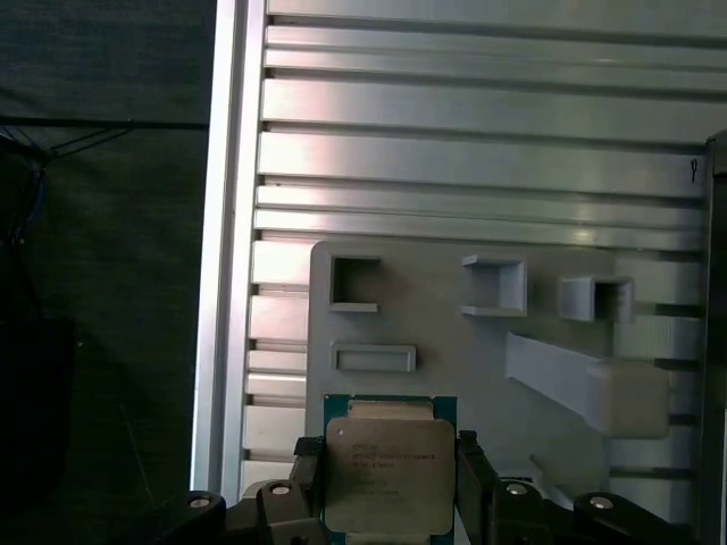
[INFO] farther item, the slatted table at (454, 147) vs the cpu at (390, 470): slatted table
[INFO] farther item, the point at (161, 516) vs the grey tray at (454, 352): grey tray at (454, 352)
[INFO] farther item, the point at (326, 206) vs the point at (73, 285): point at (73, 285)
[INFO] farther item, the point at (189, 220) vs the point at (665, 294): point at (189, 220)
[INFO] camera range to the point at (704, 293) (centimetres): 31.4
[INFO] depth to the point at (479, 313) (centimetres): 28.2
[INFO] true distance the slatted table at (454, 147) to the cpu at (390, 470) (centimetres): 24.9
